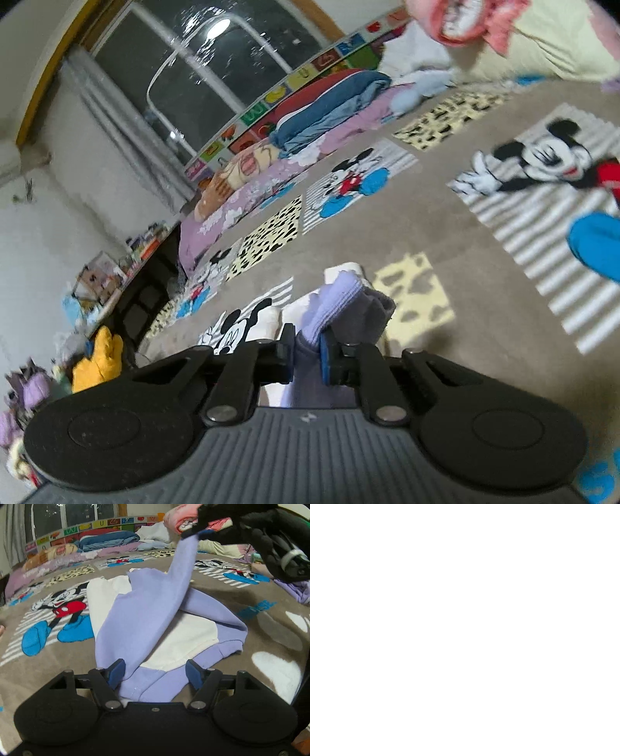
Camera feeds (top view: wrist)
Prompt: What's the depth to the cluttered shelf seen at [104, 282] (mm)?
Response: 1696

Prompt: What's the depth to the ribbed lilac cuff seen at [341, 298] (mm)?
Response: 123

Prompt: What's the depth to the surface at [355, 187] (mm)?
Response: 645

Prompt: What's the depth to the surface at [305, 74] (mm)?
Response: 1358

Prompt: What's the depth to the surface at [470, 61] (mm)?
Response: 591

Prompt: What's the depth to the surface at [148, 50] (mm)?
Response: 1280

